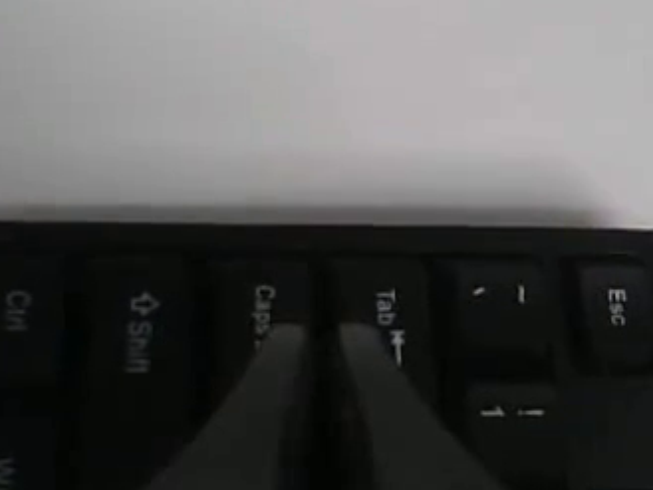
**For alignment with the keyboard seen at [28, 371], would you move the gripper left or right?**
left

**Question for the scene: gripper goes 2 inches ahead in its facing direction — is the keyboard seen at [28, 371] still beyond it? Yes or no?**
no

